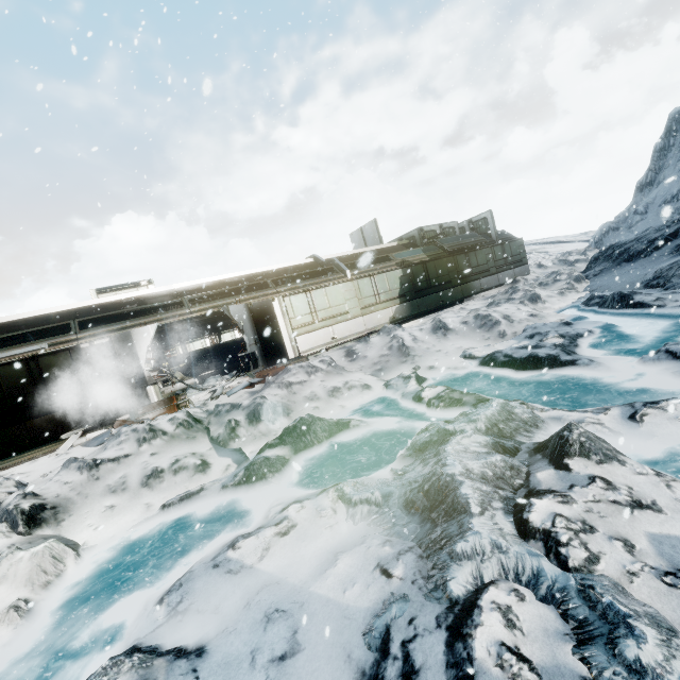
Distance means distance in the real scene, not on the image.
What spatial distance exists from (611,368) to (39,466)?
45.6 ft

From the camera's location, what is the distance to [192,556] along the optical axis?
4930 mm

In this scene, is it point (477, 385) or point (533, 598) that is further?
point (477, 385)

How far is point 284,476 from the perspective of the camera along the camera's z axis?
6398 mm

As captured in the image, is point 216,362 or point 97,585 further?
point 216,362

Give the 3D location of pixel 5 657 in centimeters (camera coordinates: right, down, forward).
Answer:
(-398, 377, 405)

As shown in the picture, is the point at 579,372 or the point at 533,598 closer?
the point at 533,598

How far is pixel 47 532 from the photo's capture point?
236 inches

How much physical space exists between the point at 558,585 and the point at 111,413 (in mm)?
12762

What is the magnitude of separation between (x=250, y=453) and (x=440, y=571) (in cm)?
573

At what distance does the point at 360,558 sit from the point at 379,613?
80 cm

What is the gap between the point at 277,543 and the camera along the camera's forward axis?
4.40m

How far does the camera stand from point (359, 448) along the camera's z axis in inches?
283

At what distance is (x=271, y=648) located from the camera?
2.96 m

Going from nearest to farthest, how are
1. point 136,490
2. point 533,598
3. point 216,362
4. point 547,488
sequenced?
point 533,598, point 547,488, point 136,490, point 216,362

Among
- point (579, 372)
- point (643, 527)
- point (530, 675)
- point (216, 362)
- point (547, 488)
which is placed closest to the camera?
point (530, 675)

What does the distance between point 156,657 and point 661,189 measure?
42328mm

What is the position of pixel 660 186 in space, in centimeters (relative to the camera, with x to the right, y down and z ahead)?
(2799, -1341, 2970)

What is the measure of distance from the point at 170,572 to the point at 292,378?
6.30 metres

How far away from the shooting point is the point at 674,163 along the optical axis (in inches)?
1159

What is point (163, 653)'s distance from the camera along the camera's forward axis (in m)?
3.09

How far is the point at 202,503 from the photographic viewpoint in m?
6.31

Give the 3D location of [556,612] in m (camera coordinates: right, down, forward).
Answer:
(1.57, 1.97, 2.46)
